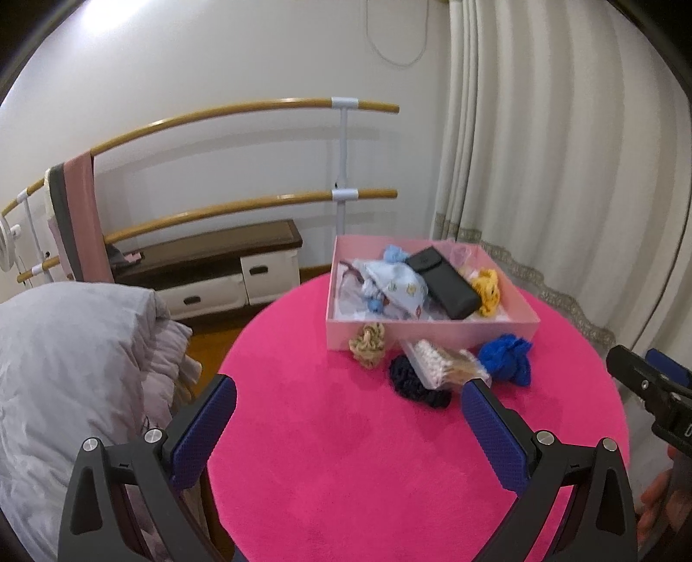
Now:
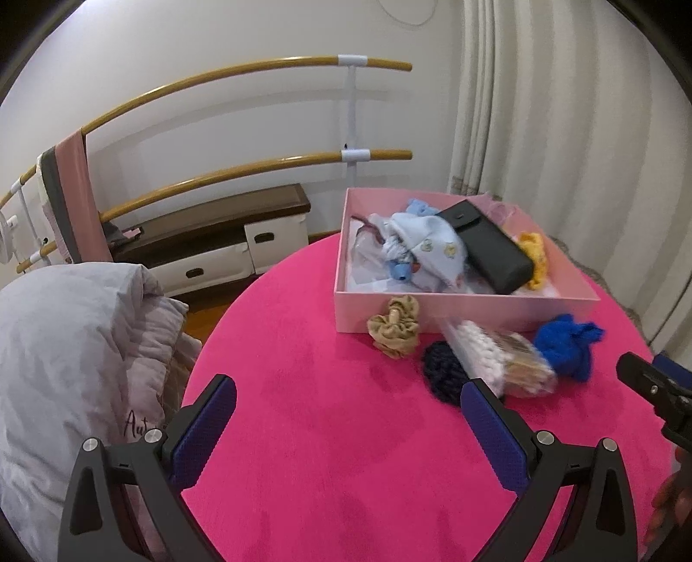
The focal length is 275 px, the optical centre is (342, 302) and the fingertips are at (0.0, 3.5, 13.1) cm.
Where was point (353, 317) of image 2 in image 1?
[339, 338]
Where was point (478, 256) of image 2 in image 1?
[436, 292]
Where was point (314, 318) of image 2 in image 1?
[308, 339]
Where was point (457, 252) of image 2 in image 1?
[417, 291]
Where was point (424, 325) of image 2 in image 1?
[391, 344]
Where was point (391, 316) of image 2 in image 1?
[365, 336]
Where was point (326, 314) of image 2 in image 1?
[318, 336]
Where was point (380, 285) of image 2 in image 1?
[360, 315]
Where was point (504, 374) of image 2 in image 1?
[444, 375]
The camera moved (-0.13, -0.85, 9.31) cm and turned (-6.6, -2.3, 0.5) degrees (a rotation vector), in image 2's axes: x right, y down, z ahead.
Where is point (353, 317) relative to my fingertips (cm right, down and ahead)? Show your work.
Same point in image 1: (339, 338)
Lens distortion: small
Corrected for the turn = (339, 338) rotated by (6.6, 2.3, -0.5) degrees = (350, 306)
Parallax in y = 306 − 317 = -11 px
Pixels from centre = 306 − 302 = 4 px
Depth = (focal length × move down − pixels from centre × move ahead) ÷ parallax = (275 × (-0.85) − 4 × 9.31) ÷ (-11) = (-233.75 − 37.24) ÷ (-11) = -270.99 ÷ (-11) = 24.6 cm
Right of the camera = (x − centre x) × depth ÷ focal length = (353 − 342) × 24.6 ÷ 275 = 1.0 cm
Down from the camera = (y − centre y) × depth ÷ focal length = (317 − 302) × 24.6 ÷ 275 = 1.3 cm
From the fingertips = (right, down, depth) − fingertips = (1.0, 1.3, 24.6) − (0.0, 3.5, 13.1) = (1.0, -2.2, 11.5) cm
Is that point where the fingertips would close? no
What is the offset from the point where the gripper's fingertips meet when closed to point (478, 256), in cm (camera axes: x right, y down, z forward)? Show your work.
Same point in image 1: (436, 292)
Lens distortion: too large to triangulate
Depth by eye ≈ 25.9 cm
Right of the camera ≈ 14.2 cm
Down from the camera ≈ -4.8 cm
From the fingertips = (right, down, depth) − fingertips = (14.2, -4.8, 25.9) − (0.0, 3.5, 13.1) = (14.2, -8.3, 12.8) cm
Is that point where the fingertips would close? no
